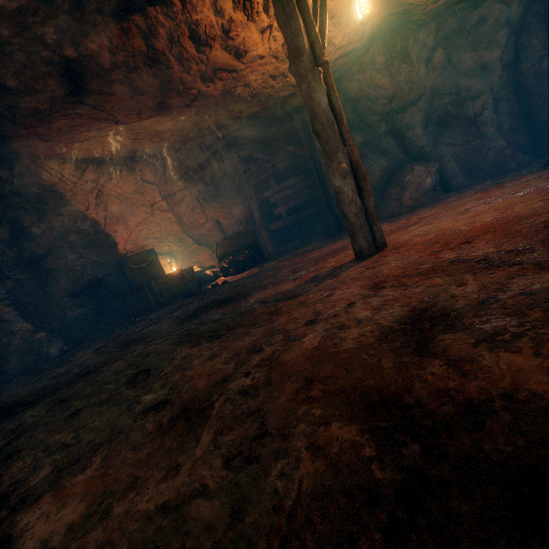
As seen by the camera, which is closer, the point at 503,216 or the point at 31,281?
the point at 503,216

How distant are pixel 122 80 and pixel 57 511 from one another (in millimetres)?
6441

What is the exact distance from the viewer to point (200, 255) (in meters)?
12.5

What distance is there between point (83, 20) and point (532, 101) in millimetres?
13006

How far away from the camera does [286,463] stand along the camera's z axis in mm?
1080

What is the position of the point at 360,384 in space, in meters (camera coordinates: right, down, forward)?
(0.43, 0.55, 1.37)

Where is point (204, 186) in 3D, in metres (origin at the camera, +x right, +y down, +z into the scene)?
(-3.20, -4.03, 12.57)

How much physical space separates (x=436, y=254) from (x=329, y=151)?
2134 millimetres

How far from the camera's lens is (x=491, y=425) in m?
0.95

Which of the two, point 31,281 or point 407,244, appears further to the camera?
point 31,281

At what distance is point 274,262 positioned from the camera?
834cm

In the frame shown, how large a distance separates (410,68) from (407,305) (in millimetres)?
9088

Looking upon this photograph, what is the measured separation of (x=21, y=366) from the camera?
19.5 feet

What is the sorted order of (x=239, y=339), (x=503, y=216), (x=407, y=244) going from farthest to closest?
(x=407, y=244), (x=503, y=216), (x=239, y=339)

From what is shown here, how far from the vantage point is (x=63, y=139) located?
7.08 meters

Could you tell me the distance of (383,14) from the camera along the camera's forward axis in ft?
21.9

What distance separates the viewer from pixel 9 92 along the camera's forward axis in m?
4.55

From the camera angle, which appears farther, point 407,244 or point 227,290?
point 227,290

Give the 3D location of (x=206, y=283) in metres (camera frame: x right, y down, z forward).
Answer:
(-2.47, 0.33, 9.93)

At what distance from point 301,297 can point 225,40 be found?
5.31 m

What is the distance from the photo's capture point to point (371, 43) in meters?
7.82

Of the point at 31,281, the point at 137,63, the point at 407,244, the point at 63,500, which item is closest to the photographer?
the point at 63,500

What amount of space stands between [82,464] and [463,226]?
455 centimetres
